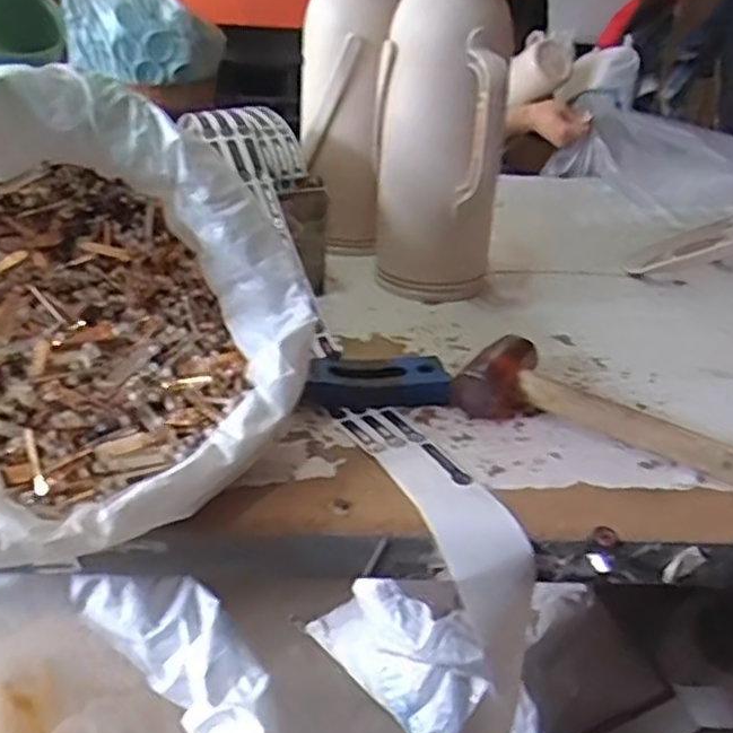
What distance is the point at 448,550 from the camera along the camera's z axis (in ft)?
1.648

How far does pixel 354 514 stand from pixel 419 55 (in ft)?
1.579

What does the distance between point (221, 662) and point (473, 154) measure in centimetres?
53.1

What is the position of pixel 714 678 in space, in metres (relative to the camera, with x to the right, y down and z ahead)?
(0.554, 0.497, 1.208)

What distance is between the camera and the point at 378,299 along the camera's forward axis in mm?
840

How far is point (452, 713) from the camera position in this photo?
3.462 ft

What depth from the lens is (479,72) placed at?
71.4cm

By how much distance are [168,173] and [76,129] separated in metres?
0.071

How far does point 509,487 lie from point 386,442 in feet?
0.329

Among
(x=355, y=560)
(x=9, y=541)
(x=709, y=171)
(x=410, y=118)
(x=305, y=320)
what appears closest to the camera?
(x=9, y=541)

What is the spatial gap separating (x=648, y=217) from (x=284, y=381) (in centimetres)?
89.9

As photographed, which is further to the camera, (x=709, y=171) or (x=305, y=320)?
(x=709, y=171)

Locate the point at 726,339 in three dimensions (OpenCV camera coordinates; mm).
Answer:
(412, -31, 852)

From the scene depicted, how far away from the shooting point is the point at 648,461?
0.583m

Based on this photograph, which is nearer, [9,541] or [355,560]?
[9,541]

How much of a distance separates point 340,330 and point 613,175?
2.721 feet

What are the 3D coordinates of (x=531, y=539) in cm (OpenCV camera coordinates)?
(11.3, 11.9, 51.2)

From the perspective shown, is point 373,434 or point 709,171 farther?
point 709,171

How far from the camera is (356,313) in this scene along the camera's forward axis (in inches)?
32.59

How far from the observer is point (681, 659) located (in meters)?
1.207

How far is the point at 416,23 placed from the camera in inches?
28.70

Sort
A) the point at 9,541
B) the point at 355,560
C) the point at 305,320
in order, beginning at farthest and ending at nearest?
1. the point at 305,320
2. the point at 355,560
3. the point at 9,541

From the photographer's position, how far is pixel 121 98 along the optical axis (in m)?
0.524
